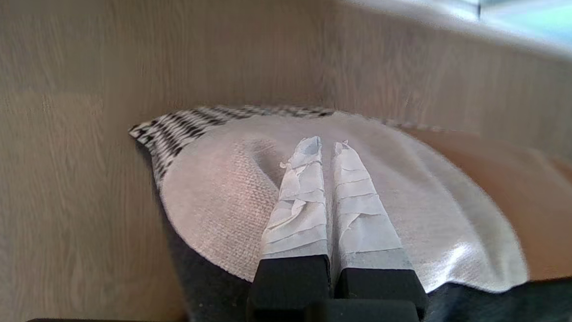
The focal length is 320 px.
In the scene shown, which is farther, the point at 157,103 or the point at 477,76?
the point at 477,76

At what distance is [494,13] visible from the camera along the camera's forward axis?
729mm

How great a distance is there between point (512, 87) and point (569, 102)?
15.65 inches

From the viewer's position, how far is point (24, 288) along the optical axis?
462 millimetres

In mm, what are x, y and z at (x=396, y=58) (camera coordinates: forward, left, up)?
(717, -251, 232)

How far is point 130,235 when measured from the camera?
520 mm

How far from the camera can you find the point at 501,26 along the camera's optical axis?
0.816 m

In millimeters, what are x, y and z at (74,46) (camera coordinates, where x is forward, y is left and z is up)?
(446, 294, 158)

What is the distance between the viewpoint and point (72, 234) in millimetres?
480

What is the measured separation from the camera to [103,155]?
1.587ft

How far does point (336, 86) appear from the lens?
66.1 centimetres

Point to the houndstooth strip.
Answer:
(174, 129)

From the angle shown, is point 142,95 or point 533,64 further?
point 533,64

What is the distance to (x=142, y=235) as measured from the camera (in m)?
0.529

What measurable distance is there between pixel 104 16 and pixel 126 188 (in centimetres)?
25.5

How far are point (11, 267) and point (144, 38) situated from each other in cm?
37.9

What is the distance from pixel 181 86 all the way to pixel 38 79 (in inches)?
7.32
